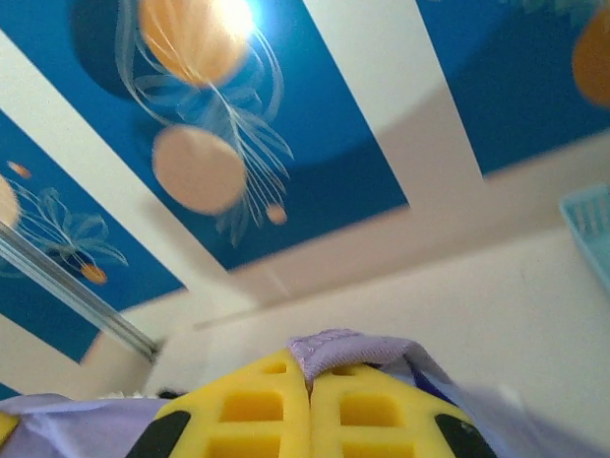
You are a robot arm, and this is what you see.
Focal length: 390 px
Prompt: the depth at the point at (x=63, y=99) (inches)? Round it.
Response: 25 in

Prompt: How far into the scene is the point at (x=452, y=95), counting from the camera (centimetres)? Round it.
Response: 55 cm

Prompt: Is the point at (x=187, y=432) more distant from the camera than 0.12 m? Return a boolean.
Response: false

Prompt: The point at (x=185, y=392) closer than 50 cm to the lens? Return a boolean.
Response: false

